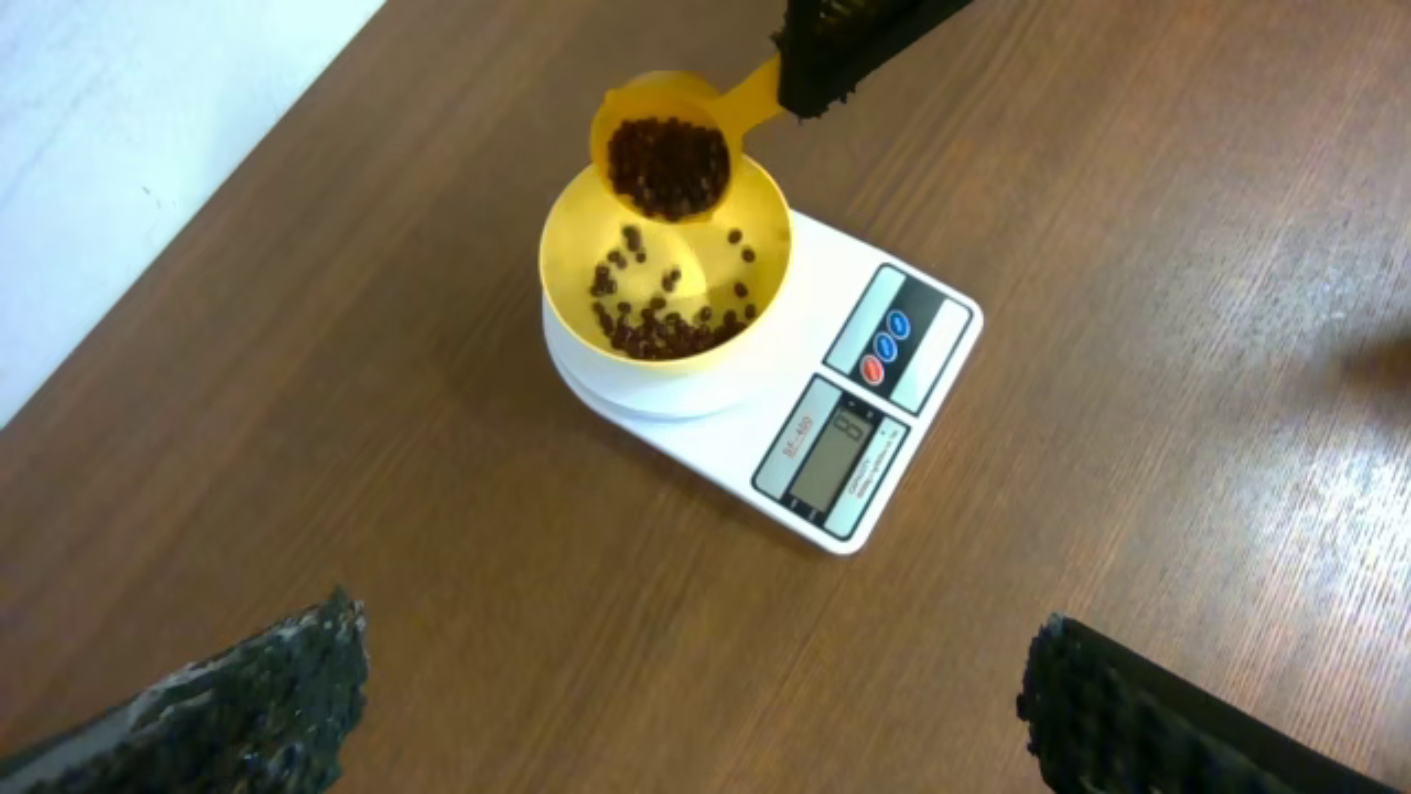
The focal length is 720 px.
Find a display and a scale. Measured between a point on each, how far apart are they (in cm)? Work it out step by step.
Display: at (816, 486), depth ~ 35.3 cm
Scale: at (796, 422), depth ~ 36.1 cm
Gap across the image ~ 3.2 cm
Depth gap = 36.1 - 35.3 = 0.8 cm
Straight-line distance = sqrt(gap across the image**2 + depth gap**2) = sqrt(3.2**2 + 0.8**2) = 3.3 cm
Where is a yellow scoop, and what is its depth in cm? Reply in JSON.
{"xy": [669, 95], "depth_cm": 28.7}
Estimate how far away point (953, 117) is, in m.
0.434
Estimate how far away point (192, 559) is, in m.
0.400
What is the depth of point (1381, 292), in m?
0.370
